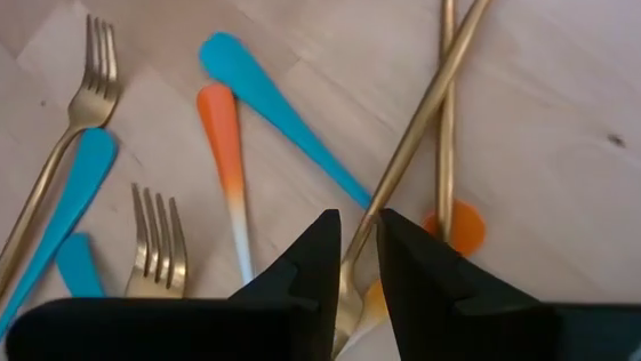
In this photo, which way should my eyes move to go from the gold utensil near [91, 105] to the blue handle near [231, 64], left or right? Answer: Right
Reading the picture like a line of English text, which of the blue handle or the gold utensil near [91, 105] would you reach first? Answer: The gold utensil
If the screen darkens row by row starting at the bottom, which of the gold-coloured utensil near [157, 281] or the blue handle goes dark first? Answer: The gold-coloured utensil
